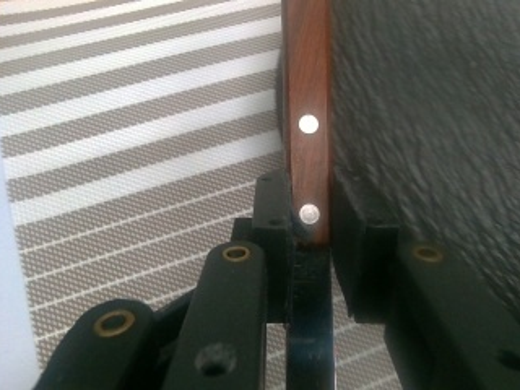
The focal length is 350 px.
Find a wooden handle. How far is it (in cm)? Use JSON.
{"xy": [306, 69], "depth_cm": 9.6}
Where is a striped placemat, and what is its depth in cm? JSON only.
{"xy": [134, 80], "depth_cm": 18.1}
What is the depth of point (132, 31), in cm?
19.0
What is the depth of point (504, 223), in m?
0.165
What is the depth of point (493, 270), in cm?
15.5
